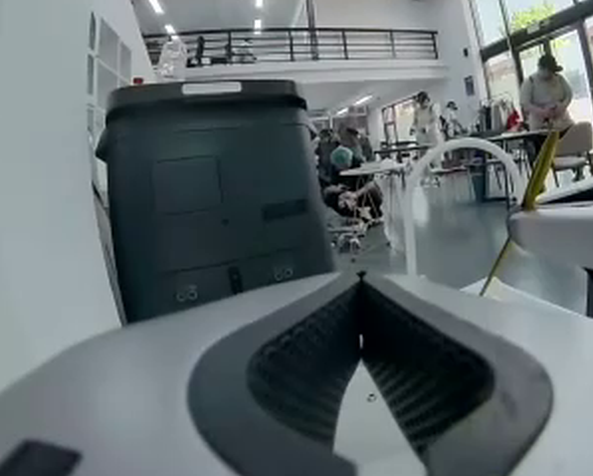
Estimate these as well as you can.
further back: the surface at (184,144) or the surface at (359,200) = surface at (359,200)
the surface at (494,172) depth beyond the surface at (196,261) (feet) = 7.2
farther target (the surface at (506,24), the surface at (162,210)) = surface at (506,24)
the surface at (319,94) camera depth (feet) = 18.1
